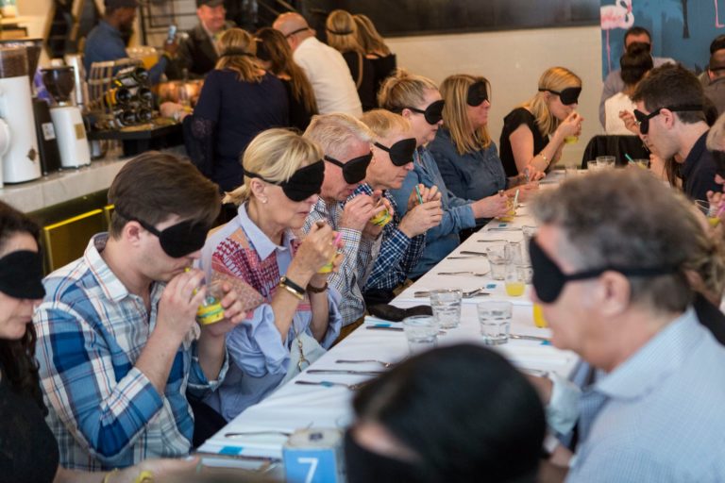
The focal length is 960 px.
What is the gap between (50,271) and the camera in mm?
4750

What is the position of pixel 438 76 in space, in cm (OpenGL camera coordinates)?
(74, 160, -937)

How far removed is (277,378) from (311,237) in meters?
0.43

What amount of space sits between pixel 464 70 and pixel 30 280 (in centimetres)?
771

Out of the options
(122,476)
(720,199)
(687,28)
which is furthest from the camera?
(687,28)

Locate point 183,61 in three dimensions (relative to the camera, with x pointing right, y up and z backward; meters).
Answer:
(-1.44, 1.45, -7.77)

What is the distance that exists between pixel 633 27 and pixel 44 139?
444 cm

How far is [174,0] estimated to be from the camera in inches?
383

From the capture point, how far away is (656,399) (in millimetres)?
1516

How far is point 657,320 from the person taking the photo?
1584 millimetres

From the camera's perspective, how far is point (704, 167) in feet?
13.0

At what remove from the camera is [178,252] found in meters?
2.40

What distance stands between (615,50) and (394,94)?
3247mm

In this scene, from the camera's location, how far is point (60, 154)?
5020 mm

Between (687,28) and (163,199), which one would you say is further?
(687,28)

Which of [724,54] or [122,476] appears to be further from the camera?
[724,54]

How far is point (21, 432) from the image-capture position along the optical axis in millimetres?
2014

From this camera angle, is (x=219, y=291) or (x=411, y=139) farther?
(x=411, y=139)

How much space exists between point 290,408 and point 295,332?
702 mm

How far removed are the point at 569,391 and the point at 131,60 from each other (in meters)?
4.47

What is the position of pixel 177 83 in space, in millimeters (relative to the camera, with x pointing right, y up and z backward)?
(-1233, 1051, -6395)

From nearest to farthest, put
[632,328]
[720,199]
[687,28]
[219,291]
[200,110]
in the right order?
[632,328]
[219,291]
[720,199]
[200,110]
[687,28]

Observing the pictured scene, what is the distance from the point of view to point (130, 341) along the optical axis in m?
2.42
